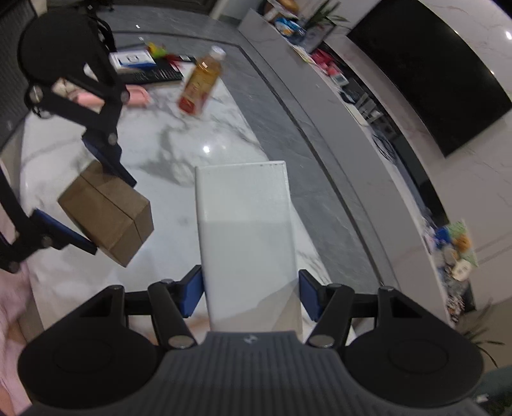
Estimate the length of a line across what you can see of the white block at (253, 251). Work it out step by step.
Physical size ≈ 5.1 cm
Edge pixels: (201, 257), (294, 248)
Apparent size = √((294 - 201)² + (257 - 248)²) = 93 px
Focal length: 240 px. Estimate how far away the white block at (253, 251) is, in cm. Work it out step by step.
Depth = focal length · physical size / apparent size = 240 · 5.1 / 93 = 13.2 cm
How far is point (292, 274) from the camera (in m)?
0.128
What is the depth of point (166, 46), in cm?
133.0
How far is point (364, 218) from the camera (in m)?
1.550
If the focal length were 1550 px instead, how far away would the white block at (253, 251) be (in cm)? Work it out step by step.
Depth = focal length · physical size / apparent size = 1550 · 5.1 / 93 = 85.0 cm
